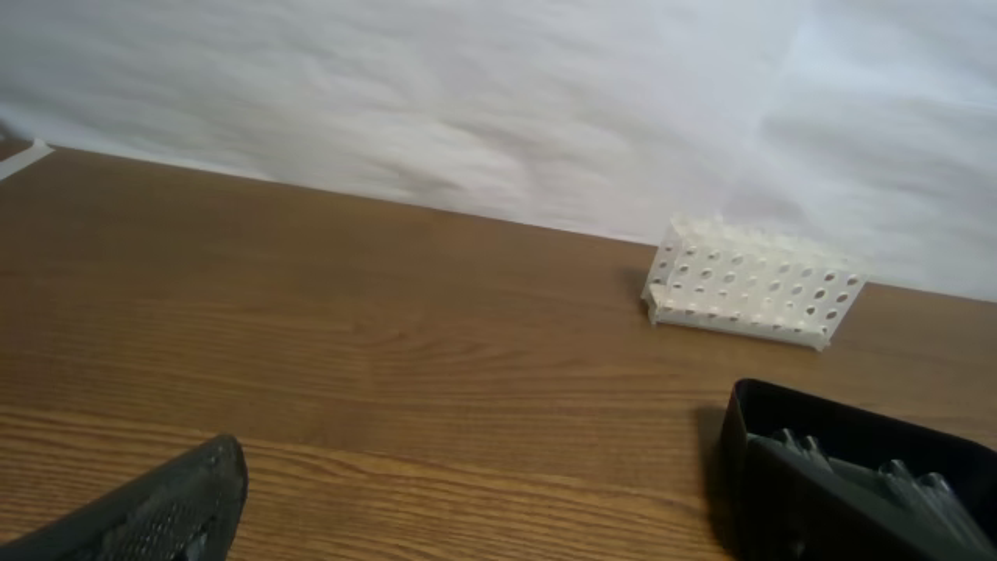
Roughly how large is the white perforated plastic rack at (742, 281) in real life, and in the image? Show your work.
Real span ≈ 18.7 cm
Edge pixels: (652, 267), (853, 298)
Span in the image = sqrt((853 - 652)^2 + (298 - 267)^2) = 203 px
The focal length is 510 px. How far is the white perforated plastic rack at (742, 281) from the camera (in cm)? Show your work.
Distance from the camera = focal length * real span / span in the image = 510 * 18.7 / 203 = 47.0 cm
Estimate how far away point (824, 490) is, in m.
0.073
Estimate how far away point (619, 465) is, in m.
0.327
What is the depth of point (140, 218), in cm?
49.7
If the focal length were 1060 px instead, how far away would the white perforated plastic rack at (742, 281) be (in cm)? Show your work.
Distance from the camera = focal length * real span / span in the image = 1060 * 18.7 / 203 = 97.6 cm
